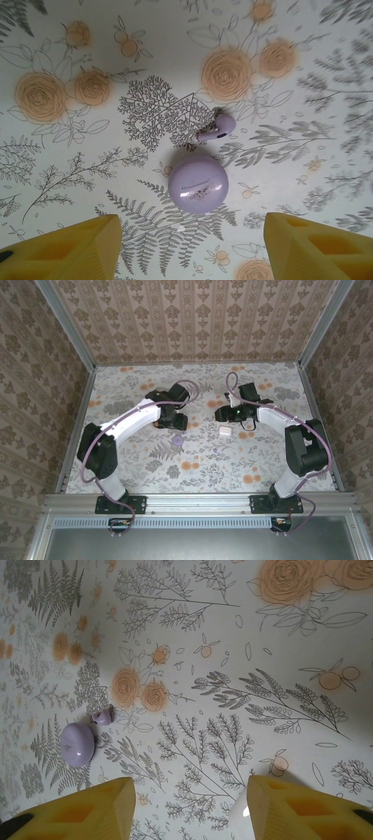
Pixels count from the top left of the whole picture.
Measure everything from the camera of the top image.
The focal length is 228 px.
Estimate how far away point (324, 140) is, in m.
0.195
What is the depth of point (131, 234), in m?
0.208
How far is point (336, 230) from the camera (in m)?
0.070
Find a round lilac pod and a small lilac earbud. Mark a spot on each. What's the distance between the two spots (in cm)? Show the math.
Round lilac pod: pixel (197, 184), depth ~ 17.6 cm
Small lilac earbud: pixel (225, 123), depth ~ 17.6 cm
Offset in the image plane ~ 5.1 cm
Depth offset = 17.6 - 17.6 = 0.0 cm
Straight-line distance = sqrt(offset in the image plane**2 + depth offset**2) = sqrt(5.1**2 + 0.0**2) = 5.1 cm
